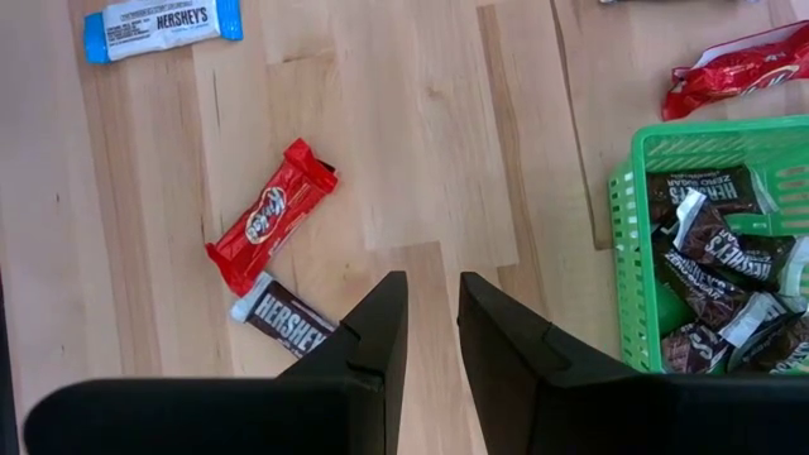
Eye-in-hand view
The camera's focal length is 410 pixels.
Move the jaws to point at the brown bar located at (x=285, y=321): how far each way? 8 cm to the left, 8 cm down.
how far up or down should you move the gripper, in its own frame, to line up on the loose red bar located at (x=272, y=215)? 2 cm down.
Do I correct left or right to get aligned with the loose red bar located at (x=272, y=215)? Left.
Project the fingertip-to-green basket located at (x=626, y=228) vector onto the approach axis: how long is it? ~10 cm.
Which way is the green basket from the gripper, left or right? Right.
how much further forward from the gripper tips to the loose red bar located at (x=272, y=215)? ~13 cm.
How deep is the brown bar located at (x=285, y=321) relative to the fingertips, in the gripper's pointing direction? ~11 cm.
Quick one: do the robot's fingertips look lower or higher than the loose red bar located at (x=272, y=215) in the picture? Lower.
